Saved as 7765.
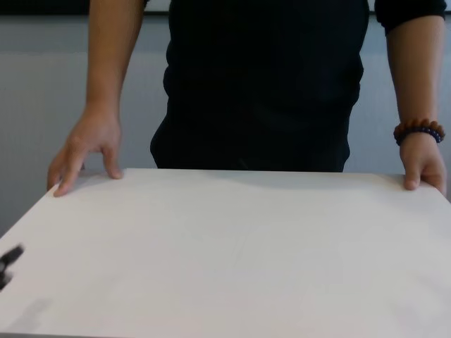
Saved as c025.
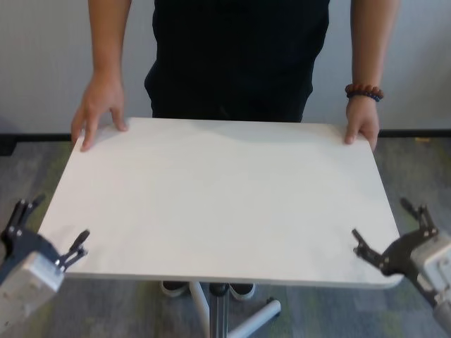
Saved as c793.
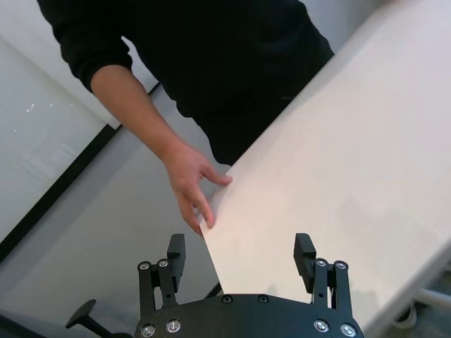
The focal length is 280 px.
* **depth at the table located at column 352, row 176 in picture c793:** 294 mm.
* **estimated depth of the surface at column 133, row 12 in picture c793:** 509 mm.
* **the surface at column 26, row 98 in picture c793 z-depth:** 1144 mm.
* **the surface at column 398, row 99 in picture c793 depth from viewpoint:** 327 mm.
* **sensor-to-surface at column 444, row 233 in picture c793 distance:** 193 mm.
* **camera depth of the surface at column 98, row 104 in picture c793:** 1216 mm.
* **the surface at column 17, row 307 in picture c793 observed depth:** 1323 mm.
